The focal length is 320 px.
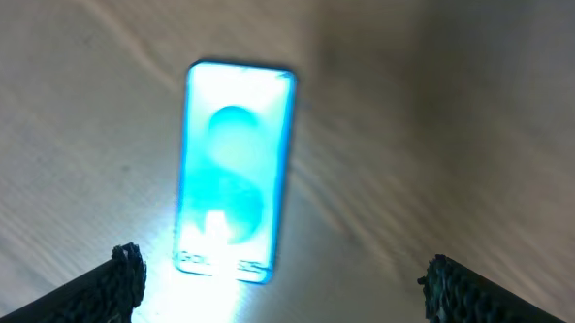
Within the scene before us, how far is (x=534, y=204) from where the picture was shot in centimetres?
23.1

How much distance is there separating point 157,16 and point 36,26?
9.5 cm

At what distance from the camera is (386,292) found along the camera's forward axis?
0.796 feet

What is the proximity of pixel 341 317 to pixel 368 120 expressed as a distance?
0.154 m

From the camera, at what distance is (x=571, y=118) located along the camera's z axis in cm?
22.3

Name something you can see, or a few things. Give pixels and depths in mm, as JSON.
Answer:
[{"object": "phone", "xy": [235, 169], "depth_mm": 228}]

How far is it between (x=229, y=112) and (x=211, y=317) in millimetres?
165

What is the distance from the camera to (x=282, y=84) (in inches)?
8.68

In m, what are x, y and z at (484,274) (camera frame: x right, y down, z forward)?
(0.149, 0.086, 0.238)

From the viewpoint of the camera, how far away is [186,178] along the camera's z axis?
231mm

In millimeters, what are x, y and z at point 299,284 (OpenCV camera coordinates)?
(9, 96, 245)

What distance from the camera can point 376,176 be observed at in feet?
0.767

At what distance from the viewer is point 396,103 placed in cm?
22.8

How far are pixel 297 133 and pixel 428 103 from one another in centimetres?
9.6

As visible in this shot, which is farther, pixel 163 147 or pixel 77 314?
pixel 163 147

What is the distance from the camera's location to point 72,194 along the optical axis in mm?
245

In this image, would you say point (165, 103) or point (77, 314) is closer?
point (77, 314)
